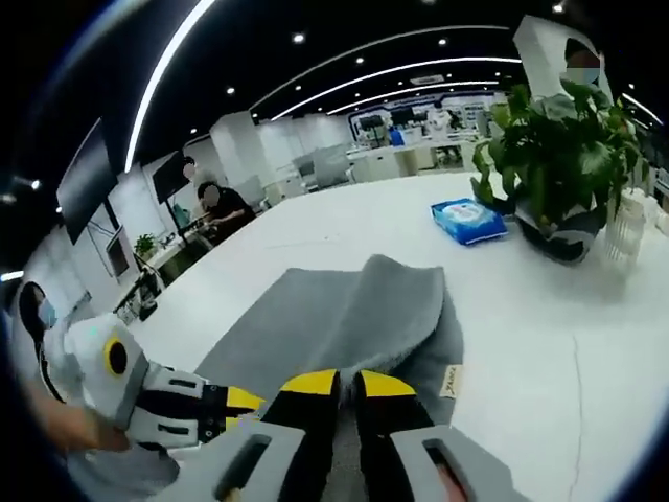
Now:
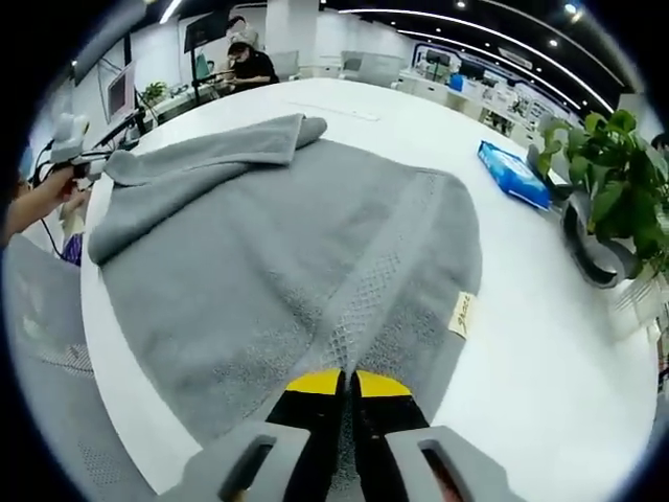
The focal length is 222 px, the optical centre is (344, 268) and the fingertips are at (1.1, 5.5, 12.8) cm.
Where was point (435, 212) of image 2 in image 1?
[407, 310]
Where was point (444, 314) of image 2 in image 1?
[433, 387]
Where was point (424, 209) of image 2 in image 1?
[398, 307]
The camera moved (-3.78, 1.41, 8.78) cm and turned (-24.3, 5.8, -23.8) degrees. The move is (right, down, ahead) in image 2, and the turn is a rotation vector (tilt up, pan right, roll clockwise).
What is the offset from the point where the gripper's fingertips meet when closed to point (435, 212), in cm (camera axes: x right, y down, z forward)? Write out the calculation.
Same point in image 1: (407, 310)
Lens distortion: too large to triangulate
Estimated depth ≈ 19.2 cm
Right of the camera ≈ 8.6 cm
Down from the camera ≈ -5.2 cm
From the fingertips = (right, down, depth) - fingertips = (8.6, -5.2, 19.2) - (1.1, 5.5, 12.8) = (7.5, -10.7, 6.4) cm
Is that point where the fingertips would close? no
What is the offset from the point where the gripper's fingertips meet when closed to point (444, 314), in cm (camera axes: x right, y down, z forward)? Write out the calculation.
Same point in image 1: (433, 387)
Lens distortion: noticeable, but triangulation still works here
Without the rotation = (433, 387) rotated by (24.3, -5.8, 23.8) degrees = (369, 301)
Disparity in x = 369 - 444 = -75 px
Pixels from centre = 369 - 344 = 25 px
Depth = (focal length * move right - pixels from centre * move ahead) / disparity = (222 * (-3.78) - 25 * 8.78) / (-75) = (-839.16 - 219.5) / (-75) = -1058.66 / (-75) = 14.1 cm
Right of the camera ≈ 7.0 cm
Down from the camera ≈ 3.2 cm
From the fingertips = (right, down, depth) - fingertips = (7.0, 3.2, 14.1) - (1.1, 5.5, 12.8) = (5.9, -2.3, 1.3) cm
Is that point where the fingertips would close? no
